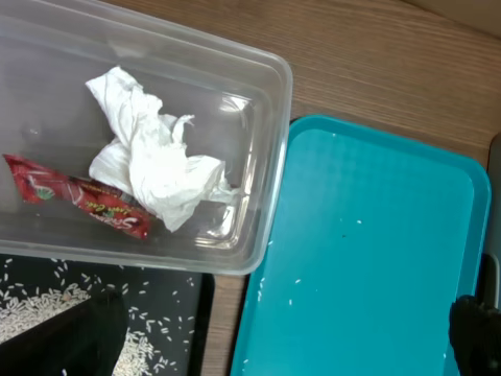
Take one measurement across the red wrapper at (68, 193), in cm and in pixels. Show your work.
True span ~ 12.8 cm
Edges: (14, 176), (151, 220)
Span in pixels = sqrt((151 - 14)**2 + (220 - 176)**2) = 144 px
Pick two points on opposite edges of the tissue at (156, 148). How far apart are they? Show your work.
True span ~ 8.7 cm
Edges: (126, 192), (177, 118)
Span in pixels = sqrt((177 - 126)**2 + (192 - 118)**2) = 90 px
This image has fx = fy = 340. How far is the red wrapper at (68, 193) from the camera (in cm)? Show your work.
Depth = focal length * true span / span in pixels = 340 * 12.8 / 144 = 30.2 cm
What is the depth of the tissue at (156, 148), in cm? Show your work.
Depth = focal length * true span / span in pixels = 340 * 8.7 / 90 = 32.9 cm
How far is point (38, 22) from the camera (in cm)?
30.6
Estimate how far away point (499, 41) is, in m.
0.48
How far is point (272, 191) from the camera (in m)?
0.28
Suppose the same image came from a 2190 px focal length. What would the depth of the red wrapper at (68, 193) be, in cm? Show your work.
Depth = focal length * true span / span in pixels = 2190 * 12.8 / 144 = 194.7 cm
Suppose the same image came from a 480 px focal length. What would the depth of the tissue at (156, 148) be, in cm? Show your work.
Depth = focal length * true span / span in pixels = 480 * 8.7 / 90 = 46.4 cm
